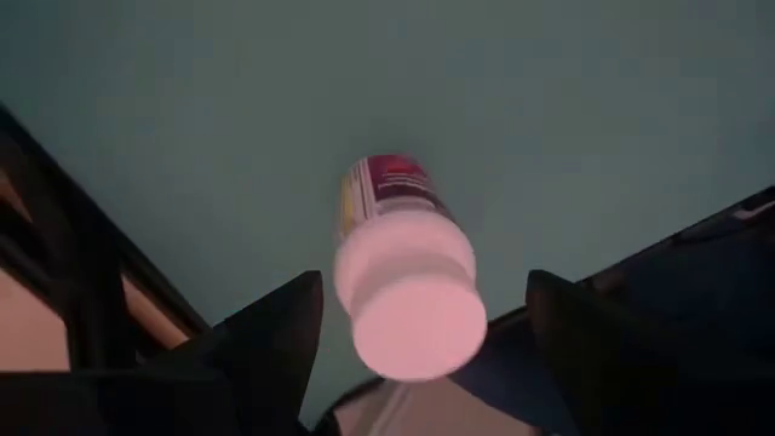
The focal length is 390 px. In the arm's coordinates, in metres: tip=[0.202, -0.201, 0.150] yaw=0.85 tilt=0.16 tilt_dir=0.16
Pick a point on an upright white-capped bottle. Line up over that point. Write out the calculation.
Upright white-capped bottle: at (406, 303)
Going straight down, the gripper lands at: (405, 227)
Offset right in the picture ≈ -0.002 m
Offset up in the picture ≈ -0.020 m
Picture right, in the arm's axes = (cos(yaw), sin(yaw)) = (cos(0.85), sin(0.85)) = (0.660, 0.751)
Picture up, in the arm's axes = (-sin(yaw), cos(yaw)) = (-0.751, 0.660)
Move = offset right · picture right + offset up · picture up = -0.002 · (0.660, 0.751) + (-0.020) · (-0.751, 0.660) = (0.014, -0.015) m
Target = tip + move = (0.202, -0.201) + (0.014, -0.015) = (0.216, -0.216) m
Distance to move = √(0.014² + (-0.015)²) = 0.021 m
Lined up already (within 0.02 m)? 0.021 ≥ 0.02, so no
